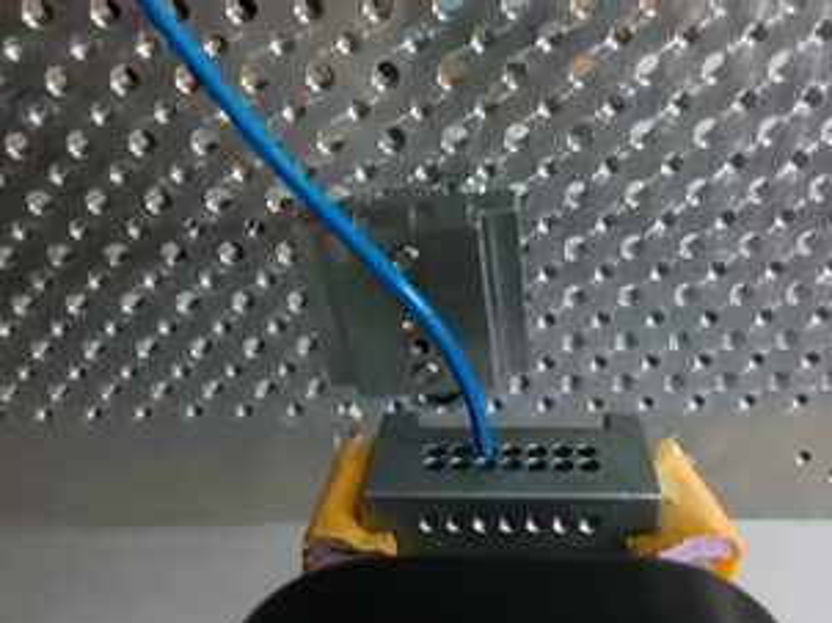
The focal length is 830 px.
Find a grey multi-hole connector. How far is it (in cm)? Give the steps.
Pixel: (563, 497)
Endpoints: (367, 483), (657, 483)
Size in pixels = 657 - 367 = 290 px
Real size ~ 4.3 cm
Distance = focal length * real size / size in pixels = 830 * 4.3 / 290 = 12.3 cm
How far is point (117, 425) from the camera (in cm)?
33.7
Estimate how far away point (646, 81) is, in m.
0.255
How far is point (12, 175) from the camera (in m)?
0.274
